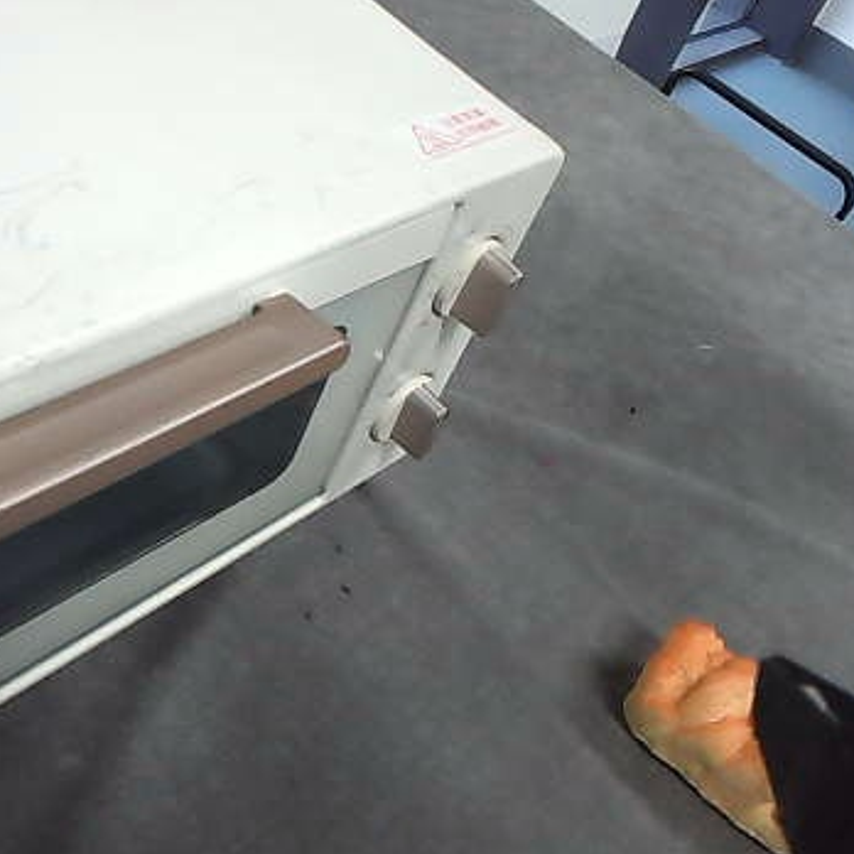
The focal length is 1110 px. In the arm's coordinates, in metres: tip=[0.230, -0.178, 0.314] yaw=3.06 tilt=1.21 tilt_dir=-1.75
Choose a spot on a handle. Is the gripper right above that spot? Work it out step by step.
Handle: at (101, 430)
Going straight down, the gripper lands: below the image
Offset right in the image ≈ -0.041 m
Offset up in the image ≈ 0.130 m
Image right, in the arm's axes = (cos(yaw), sin(yaw)) = (cos(3.06), sin(3.06)) = (-0.997, 0.082)
Image up, in the arm's axes = (-sin(yaw), cos(yaw)) = (-0.082, -0.997)
Move = offset right × image right + offset up × image up = -0.041 × (-0.997, 0.082) + 0.130 × (-0.082, -0.997) = (0.030, -0.133) m
Target = tip + move = (0.230, -0.178) + (0.030, -0.133) = (0.260, -0.311) m
Length of the move = √(0.030² + (-0.133)²) = 0.136 m
Lined up (within 0.02 m)? 0.136 ≥ 0.02, so no
